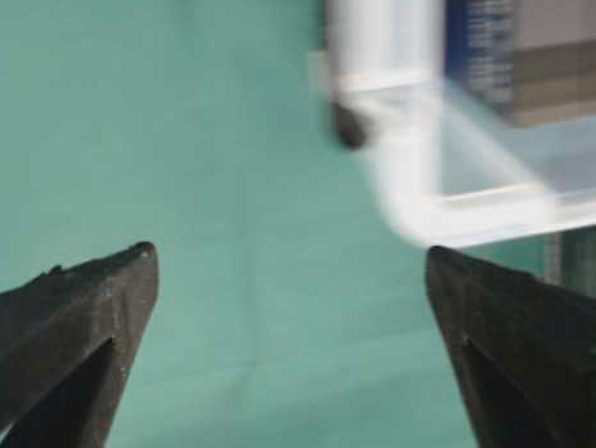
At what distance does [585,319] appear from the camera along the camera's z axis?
0.367 feet

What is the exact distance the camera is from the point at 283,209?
43.7 cm

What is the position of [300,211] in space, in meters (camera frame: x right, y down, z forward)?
(0.001, -0.007, 0.439)

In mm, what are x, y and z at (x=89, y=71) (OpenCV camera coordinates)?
(-99, -73, 389)

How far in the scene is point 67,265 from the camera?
0.426 meters

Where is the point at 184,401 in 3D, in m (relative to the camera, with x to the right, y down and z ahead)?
(-0.066, 0.102, 0.473)

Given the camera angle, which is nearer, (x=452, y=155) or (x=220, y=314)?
(x=452, y=155)

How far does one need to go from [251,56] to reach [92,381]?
28.5cm

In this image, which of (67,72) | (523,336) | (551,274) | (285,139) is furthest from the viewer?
(551,274)

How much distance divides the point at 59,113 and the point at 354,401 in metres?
0.241

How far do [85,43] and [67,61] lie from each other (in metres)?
0.012

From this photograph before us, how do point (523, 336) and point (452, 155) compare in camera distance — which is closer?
point (523, 336)

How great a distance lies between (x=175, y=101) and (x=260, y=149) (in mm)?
50

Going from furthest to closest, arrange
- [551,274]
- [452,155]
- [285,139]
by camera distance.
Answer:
[551,274] → [285,139] → [452,155]

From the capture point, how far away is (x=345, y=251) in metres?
0.454

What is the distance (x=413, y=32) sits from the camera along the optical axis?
0.245 m

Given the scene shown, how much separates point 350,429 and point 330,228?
13.6 centimetres

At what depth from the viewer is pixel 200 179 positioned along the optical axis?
421 mm

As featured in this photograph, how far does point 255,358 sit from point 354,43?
262 millimetres

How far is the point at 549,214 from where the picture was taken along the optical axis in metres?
0.277

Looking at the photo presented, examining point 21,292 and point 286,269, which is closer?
point 21,292

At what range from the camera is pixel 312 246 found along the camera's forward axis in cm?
44.9

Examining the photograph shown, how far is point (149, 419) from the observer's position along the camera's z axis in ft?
1.553
